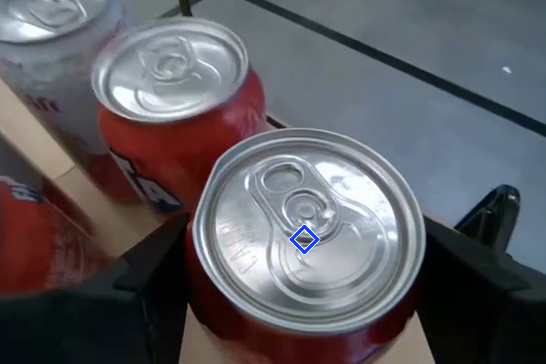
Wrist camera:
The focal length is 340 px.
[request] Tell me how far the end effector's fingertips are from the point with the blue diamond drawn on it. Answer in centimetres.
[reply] 3.0 cm
